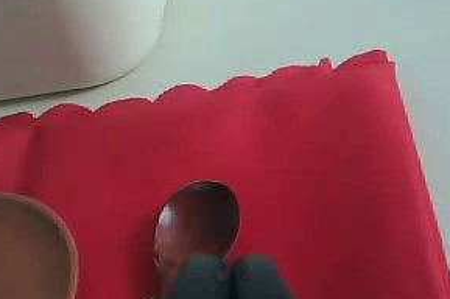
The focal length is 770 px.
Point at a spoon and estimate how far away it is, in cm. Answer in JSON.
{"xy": [201, 215], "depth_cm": 35.9}
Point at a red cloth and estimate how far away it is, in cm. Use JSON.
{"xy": [312, 144], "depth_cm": 38.9}
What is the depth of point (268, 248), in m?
0.342
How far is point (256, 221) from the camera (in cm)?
35.6
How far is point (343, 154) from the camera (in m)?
0.376
